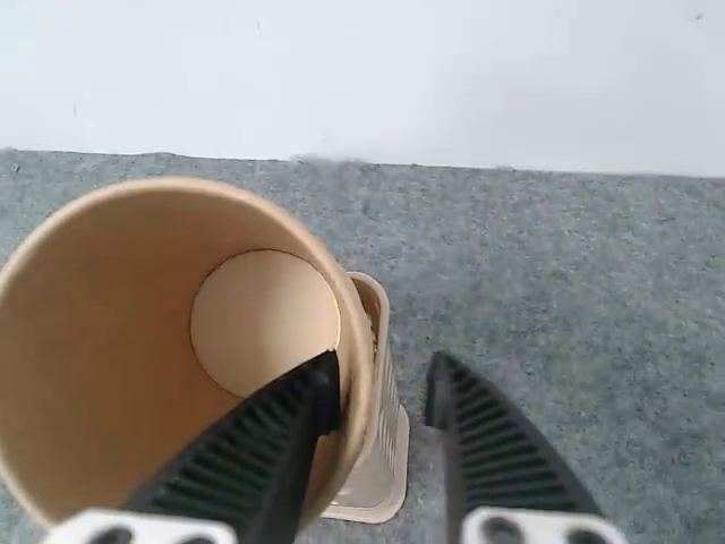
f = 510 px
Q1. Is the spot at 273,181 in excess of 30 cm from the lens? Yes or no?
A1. yes

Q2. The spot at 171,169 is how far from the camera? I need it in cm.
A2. 46.3 cm

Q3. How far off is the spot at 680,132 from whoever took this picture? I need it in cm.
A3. 36.1 cm

